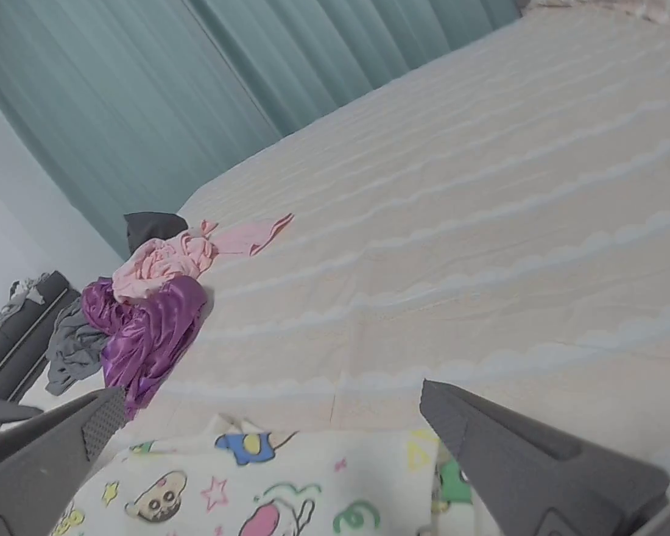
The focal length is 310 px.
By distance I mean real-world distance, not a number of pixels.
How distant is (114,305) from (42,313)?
6.144 feet

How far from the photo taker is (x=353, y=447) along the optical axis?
0.524 ft

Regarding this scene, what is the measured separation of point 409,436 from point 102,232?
2.627 metres

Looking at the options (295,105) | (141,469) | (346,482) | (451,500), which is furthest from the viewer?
(295,105)

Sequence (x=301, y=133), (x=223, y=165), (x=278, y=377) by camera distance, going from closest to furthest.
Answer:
(x=278, y=377), (x=301, y=133), (x=223, y=165)

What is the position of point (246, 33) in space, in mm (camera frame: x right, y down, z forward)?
(-347, -1033, 1127)

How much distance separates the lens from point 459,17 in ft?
3.458

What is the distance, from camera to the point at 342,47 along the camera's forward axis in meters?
1.166

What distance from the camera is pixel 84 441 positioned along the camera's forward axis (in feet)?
0.194

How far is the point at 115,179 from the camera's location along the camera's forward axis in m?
1.703

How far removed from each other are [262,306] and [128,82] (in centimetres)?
170.1

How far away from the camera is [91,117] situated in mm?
1409

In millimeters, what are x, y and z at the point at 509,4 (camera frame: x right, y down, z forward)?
(806, -1062, 1017)

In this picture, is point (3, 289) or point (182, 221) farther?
point (3, 289)

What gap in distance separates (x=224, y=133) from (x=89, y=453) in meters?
1.660

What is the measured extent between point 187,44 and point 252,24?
347 millimetres

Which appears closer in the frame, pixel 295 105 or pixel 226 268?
pixel 226 268

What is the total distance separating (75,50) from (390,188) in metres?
1.984

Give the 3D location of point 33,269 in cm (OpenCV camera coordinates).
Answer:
(-215.5, 6.8, 163.4)

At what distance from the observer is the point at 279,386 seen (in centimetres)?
26.7

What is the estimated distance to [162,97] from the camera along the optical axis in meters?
1.335

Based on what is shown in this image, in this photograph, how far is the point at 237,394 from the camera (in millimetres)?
280

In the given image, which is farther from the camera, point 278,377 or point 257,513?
point 278,377
